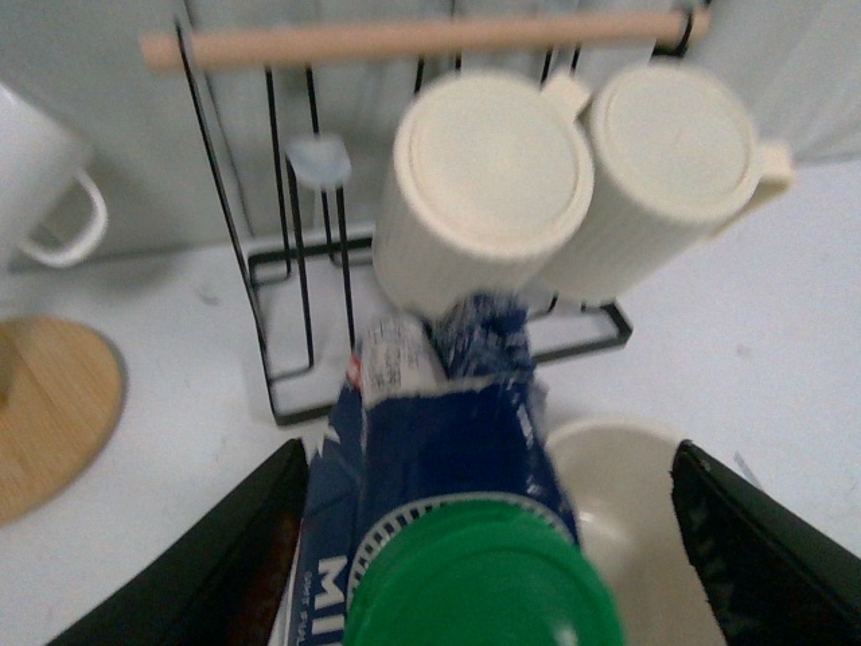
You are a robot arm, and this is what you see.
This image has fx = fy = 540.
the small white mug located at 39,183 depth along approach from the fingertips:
5.2 inches
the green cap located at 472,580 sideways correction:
0.2 inches to the left
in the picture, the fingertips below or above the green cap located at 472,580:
above
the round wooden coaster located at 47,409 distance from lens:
10.7 inches
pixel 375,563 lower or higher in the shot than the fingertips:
lower
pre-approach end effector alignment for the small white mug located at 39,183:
6.3 inches to the left; 0.6 inches up
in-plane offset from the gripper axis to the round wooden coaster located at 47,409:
8.1 inches to the left; 4.0 inches down
